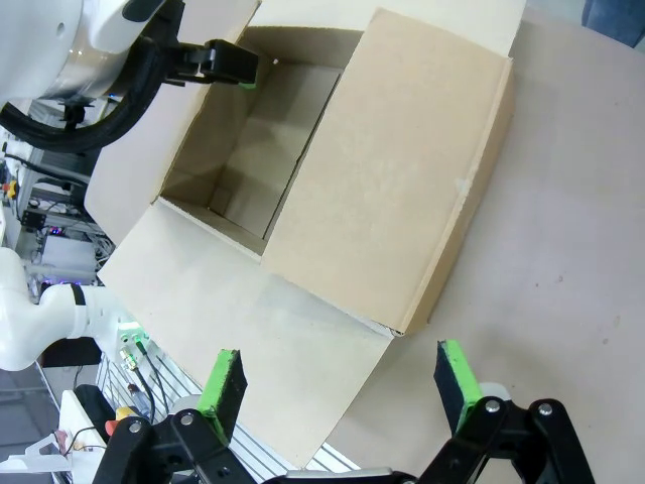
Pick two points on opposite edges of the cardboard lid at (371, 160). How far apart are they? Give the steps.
Real size ≈ 12.3 cm
Opposite edges: (314, 135), (464, 200)
Apparent size = √((464 - 314)² + (200 - 135)²) = 163 px
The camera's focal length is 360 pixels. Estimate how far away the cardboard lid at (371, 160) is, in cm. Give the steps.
Depth = focal length × real size / apparent size = 360 × 12.3 / 163 = 27.2 cm
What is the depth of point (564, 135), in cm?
30.9
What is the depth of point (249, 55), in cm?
27.4
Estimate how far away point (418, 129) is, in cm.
25.5
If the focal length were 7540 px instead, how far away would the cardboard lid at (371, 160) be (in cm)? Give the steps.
Depth = focal length × real size / apparent size = 7540 × 12.3 / 163 = 569.0 cm
